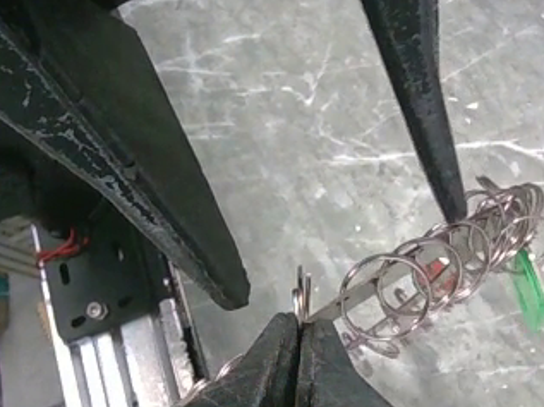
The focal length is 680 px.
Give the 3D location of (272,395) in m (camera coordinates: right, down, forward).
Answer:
(0.000, 0.028, 0.098)

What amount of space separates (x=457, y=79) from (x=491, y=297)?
139 millimetres

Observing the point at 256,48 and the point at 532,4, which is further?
the point at 256,48

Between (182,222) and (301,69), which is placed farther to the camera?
(301,69)

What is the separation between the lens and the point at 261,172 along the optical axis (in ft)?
1.456

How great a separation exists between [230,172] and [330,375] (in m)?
0.352

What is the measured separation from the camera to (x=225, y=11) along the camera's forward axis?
49.3 centimetres

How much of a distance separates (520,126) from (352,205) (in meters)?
0.111

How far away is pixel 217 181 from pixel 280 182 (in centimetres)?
4.5

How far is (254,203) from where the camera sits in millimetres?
439

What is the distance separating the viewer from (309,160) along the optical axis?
435 mm

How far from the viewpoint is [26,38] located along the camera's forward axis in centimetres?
11.8

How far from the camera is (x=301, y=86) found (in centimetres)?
45.4

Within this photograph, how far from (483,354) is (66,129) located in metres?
0.297

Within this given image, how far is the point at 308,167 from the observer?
0.433 metres

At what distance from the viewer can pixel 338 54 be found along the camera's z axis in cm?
45.1

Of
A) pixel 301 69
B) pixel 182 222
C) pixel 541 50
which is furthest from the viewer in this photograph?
pixel 301 69

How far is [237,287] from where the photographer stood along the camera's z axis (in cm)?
15.8

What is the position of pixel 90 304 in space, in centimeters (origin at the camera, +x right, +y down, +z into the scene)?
(-11.4, 6.5, 43.5)

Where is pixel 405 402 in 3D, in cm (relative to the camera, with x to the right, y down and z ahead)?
(7.5, 11.2, 36.8)

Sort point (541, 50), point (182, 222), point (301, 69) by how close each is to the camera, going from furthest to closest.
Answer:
point (301, 69)
point (541, 50)
point (182, 222)

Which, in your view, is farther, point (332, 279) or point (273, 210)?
point (273, 210)
